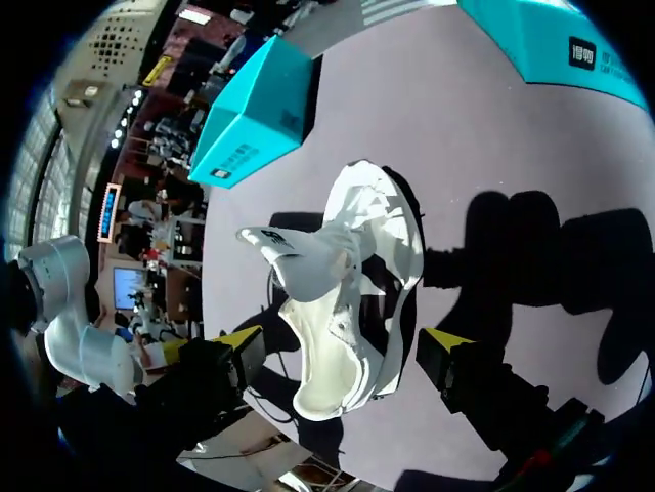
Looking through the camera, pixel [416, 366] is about 22.2 cm away.
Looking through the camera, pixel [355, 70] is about 31.7 cm away.
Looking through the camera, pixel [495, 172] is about 18.1 cm away.
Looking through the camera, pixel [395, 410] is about 22.6 cm away.
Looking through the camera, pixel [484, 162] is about 19.0 cm away.
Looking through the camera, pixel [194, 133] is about 263.1 cm away.
